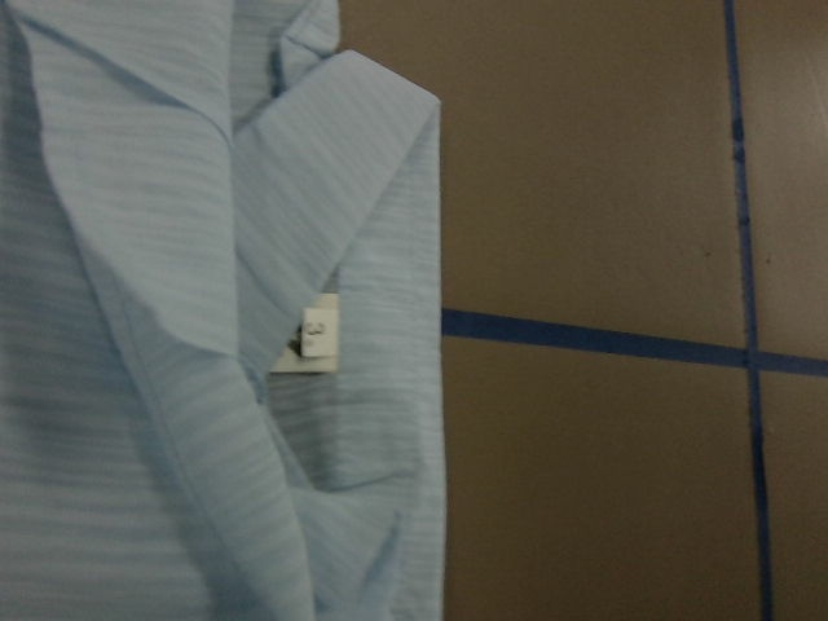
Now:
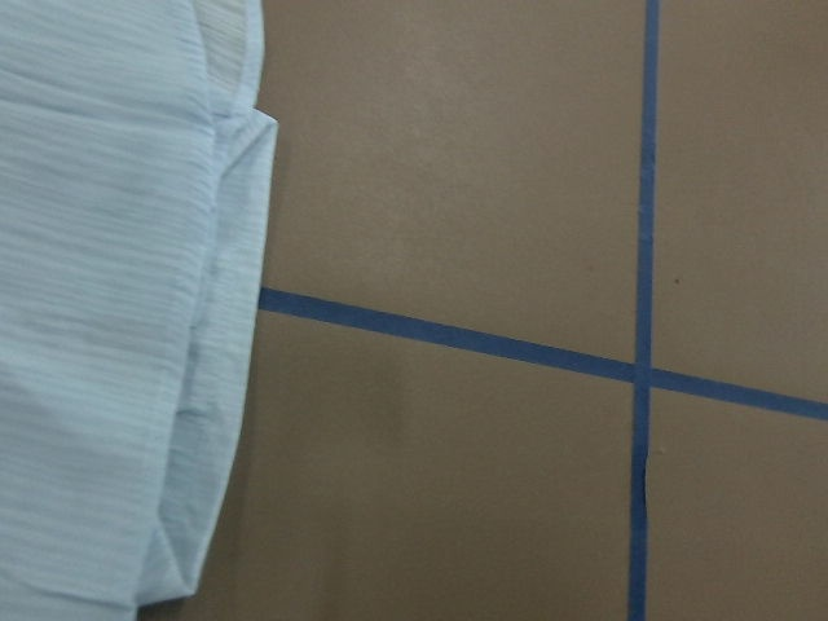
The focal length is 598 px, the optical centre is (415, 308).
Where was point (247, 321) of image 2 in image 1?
[441, 353]
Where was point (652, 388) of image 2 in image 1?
[762, 372]
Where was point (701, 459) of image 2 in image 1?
[796, 434]
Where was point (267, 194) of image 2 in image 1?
[436, 194]
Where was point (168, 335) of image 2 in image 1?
[367, 383]
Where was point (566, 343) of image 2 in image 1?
[698, 336]
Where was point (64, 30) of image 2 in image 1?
out of view
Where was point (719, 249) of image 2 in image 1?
[792, 226]
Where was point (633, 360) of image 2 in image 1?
[744, 345]
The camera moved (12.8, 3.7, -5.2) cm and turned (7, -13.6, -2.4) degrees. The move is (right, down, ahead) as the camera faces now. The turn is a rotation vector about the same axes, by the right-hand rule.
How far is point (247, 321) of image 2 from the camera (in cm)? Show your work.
Match in image 1: (441, 353)
Lens distortion: small
Corrected for the turn = (441, 353) rotated by (-7, 13.6, 2.4) degrees = (586, 435)
Disparity in x = 586 - 247 = 339 px
Pixels from centre = 586 - 415 = 171 px
Depth = (focal length · move right - pixels from centre · move ahead) / disparity = (598 · 12.8 - 171 · (-5.2)) / 339 = (7654.4 - (-889.2)) / 339 = 8543.6 / 339 = 25.2 cm
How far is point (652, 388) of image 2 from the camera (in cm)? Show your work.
Match in image 1: (762, 372)
Lens distortion: small
Corrected for the turn = (762, 372) rotated by (-7, 13.6, 2.4) degrees = (995, 490)
Disparity in x = 995 - 652 = 343 px
Pixels from centre = 995 - 415 = 580 px
Depth = (focal length · move right - pixels from centre · move ahead) / disparity = (598 · 12.8 - 580 · (-5.2)) / 343 = (7654.4 - (-3016)) / 343 = 10670.4 / 343 = 31.1 cm
